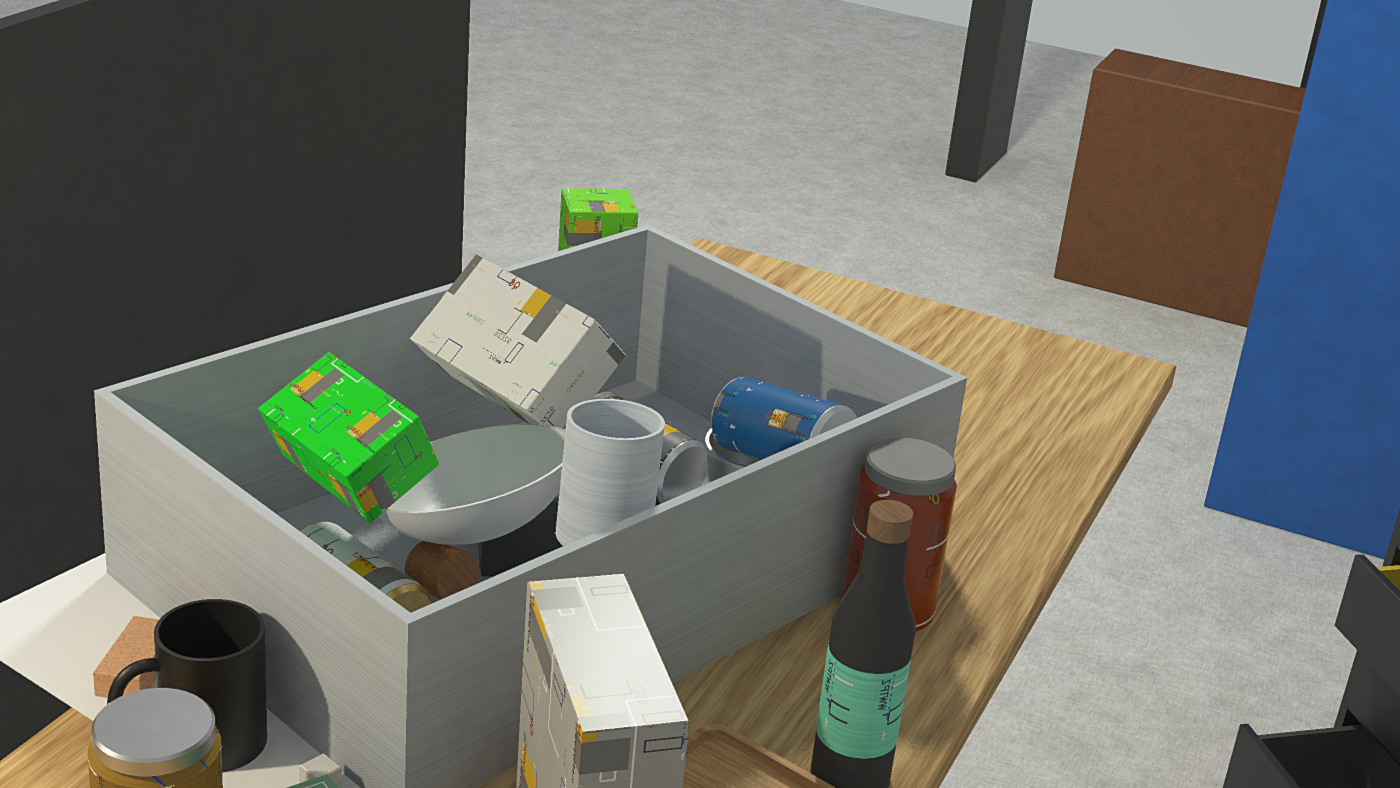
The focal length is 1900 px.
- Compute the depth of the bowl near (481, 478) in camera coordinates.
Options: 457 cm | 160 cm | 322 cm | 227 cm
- 160 cm
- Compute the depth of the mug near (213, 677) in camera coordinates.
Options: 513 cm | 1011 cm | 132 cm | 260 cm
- 132 cm
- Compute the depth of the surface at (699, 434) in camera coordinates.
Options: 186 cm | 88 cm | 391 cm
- 186 cm
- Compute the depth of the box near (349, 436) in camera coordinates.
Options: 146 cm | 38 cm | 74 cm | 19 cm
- 146 cm
